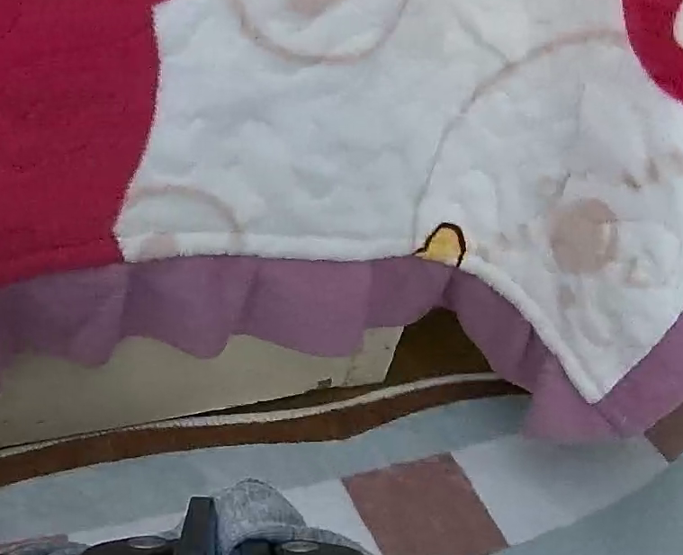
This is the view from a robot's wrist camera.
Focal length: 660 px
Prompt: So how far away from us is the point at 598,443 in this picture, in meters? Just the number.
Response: 0.361

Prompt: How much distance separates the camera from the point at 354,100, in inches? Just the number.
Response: 9.4

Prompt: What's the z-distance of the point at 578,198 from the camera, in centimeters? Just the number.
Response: 27.4

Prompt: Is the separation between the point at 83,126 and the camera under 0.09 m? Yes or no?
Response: No

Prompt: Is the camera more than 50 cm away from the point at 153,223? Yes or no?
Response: No

